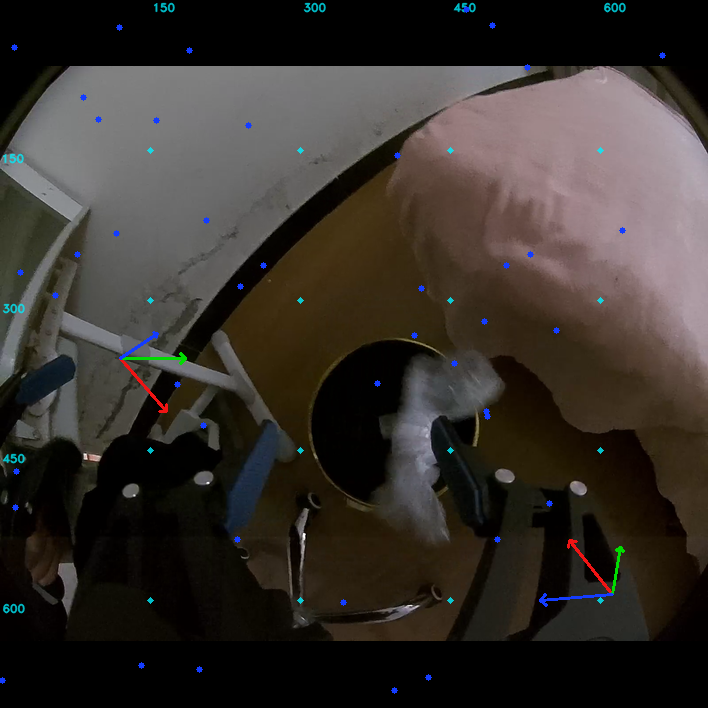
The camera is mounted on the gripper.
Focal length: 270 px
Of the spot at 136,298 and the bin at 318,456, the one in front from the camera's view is the bin at 318,456.
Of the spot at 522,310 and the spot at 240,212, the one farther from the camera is the spot at 240,212.
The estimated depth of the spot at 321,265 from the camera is 0.79 m.
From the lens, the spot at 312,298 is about 0.76 m away.
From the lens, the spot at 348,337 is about 0.68 m away.
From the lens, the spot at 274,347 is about 0.76 m away.
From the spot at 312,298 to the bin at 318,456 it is 0.51 m.
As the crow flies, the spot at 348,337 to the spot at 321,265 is 0.26 m.
